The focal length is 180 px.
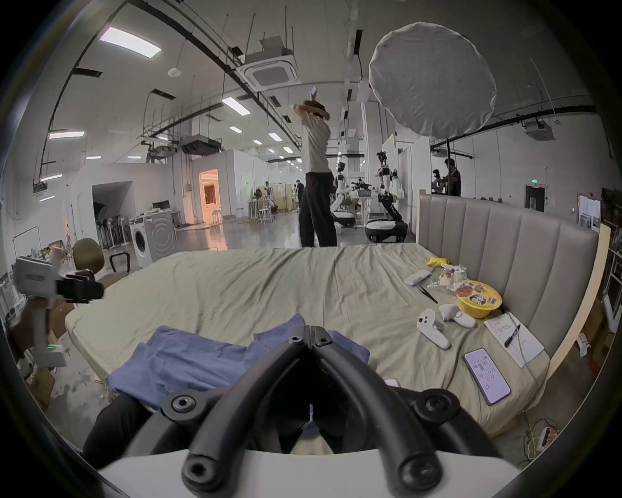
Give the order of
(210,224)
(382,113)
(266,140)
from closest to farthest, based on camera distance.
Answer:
(382,113)
(210,224)
(266,140)

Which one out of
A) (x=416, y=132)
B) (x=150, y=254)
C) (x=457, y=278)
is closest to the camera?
(x=457, y=278)

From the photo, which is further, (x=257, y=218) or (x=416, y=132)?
(x=257, y=218)

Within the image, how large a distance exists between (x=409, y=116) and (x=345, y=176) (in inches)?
130.65

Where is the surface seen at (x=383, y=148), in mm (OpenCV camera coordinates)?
(1887, -2636, 4134)

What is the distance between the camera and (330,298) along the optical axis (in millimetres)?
633

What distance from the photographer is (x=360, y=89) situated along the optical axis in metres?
3.29

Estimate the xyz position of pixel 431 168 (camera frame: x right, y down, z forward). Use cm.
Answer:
(173.5, -116.3, 213.3)

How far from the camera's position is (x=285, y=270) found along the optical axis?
0.88 metres

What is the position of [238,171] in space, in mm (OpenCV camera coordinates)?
(-3004, -3190, 6813)

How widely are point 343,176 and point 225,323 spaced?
408.9cm

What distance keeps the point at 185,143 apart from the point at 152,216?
17.367 feet

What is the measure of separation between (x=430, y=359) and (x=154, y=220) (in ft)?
10.61

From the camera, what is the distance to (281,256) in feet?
3.57

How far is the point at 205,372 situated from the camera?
0.32 metres

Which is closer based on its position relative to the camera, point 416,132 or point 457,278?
point 457,278

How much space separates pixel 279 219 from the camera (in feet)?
21.27

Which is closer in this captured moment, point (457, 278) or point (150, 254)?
point (457, 278)

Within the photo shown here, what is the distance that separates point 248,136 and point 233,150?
106.9 centimetres

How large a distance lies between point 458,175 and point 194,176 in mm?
9206

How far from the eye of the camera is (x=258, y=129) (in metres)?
6.71

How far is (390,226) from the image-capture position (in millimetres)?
2768

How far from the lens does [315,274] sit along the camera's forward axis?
83.1cm
